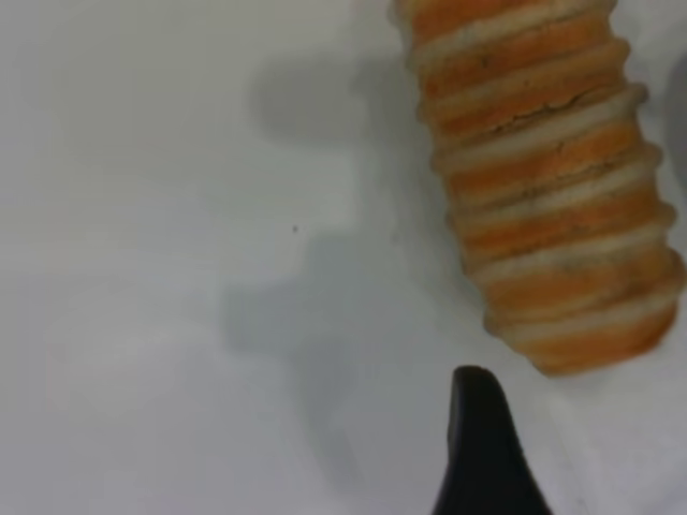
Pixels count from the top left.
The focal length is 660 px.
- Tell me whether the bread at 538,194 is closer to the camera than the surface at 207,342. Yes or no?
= Yes.
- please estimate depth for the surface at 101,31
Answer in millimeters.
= 236
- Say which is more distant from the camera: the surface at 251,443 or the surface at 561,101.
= surface at 251,443
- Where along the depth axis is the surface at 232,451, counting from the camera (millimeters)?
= 259
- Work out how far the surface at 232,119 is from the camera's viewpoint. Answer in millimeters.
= 238
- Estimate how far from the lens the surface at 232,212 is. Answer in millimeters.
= 244
